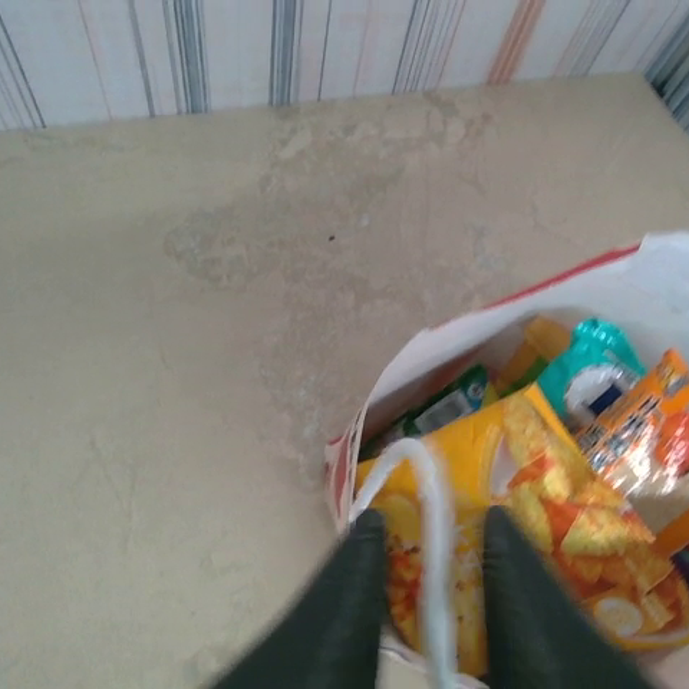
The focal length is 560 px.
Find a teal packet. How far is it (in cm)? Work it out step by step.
Location: (583, 381)
Endpoints: (568, 347), (614, 401)
Apparent size = √((614 - 568)² + (401 - 347)²) = 71 px
True size ≈ 3.6 cm
Depth = focal length · true size / apparent size = 560 · 3.6 / 71 = 28.4 cm
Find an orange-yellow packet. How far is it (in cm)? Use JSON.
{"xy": [663, 445], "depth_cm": 26.0}
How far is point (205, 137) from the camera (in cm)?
52.2
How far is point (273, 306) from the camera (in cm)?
46.5
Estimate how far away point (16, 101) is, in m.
0.452
